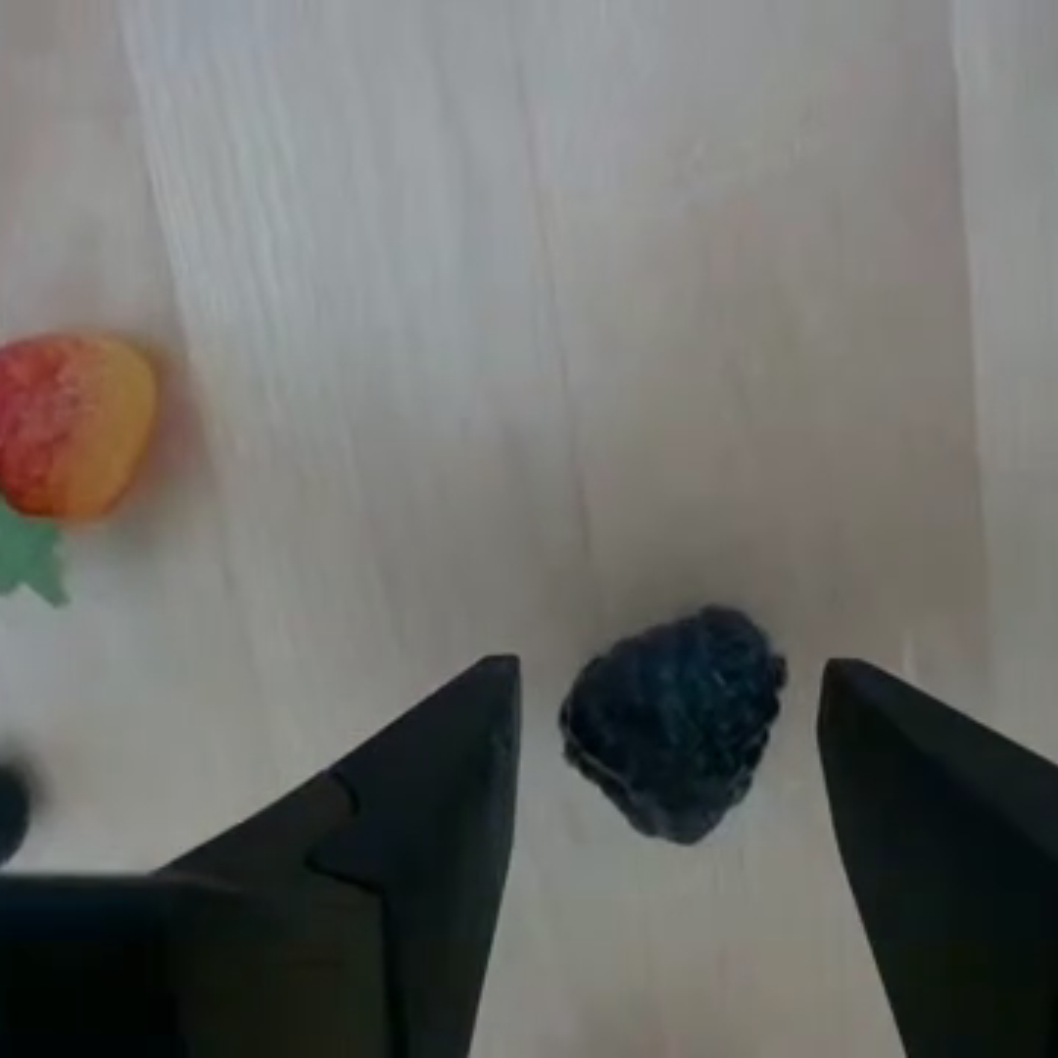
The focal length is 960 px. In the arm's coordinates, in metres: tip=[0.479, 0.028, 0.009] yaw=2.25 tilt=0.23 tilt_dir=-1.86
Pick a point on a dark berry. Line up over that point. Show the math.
Dark berry: pixel (671, 724)
Going straight down, the gripper lands at: (666, 703)
Gap right in the picture ≈ 0.001 m
Gap up in the picture ≈ -0.001 m
Picture right, in the arm's axes = (cos(yaw), sin(yaw)) = (cos(2.25), sin(2.25)) = (-0.628, 0.778)
Picture up, in the arm's axes = (-sin(yaw), cos(yaw)) = (-0.778, -0.628)
Move = gap right × picture right + gap up × picture up = 0.001 × (-0.628, 0.778) + (-0.001) × (-0.778, -0.628) = (0.000, 0.001) m
Goal = tip + move = (0.479, 0.028) + (0.000, 0.001) = (0.479, 0.029) m
Length of the move = √(0.000² + 0.001²) = 0.001 m
Already lined up (within 0.02 m)? 0.001 < 0.02, so yes
